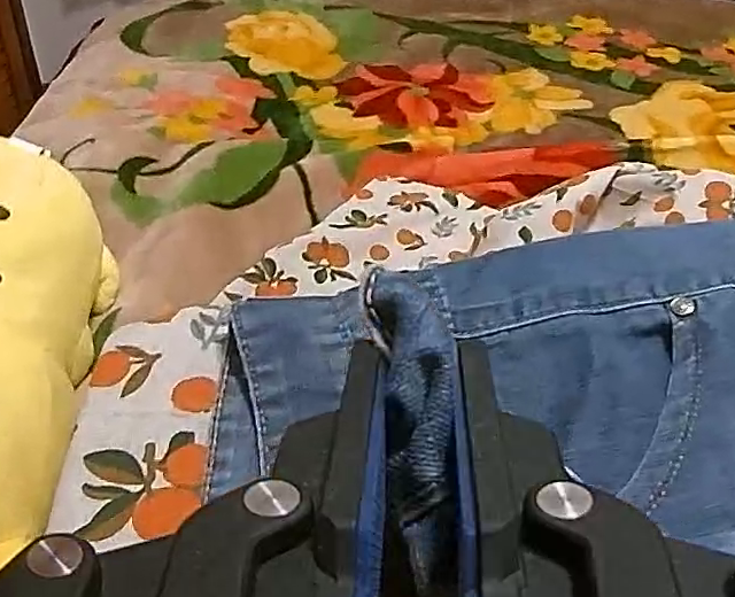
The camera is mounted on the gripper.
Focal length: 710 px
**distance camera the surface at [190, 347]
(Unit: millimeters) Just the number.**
282

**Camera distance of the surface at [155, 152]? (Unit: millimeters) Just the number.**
803

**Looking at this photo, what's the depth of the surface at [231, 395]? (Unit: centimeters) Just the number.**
26.3

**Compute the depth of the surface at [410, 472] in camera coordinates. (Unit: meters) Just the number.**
0.110

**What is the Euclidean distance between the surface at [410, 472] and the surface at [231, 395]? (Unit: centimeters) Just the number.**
16.3

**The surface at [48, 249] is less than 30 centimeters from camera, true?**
No.

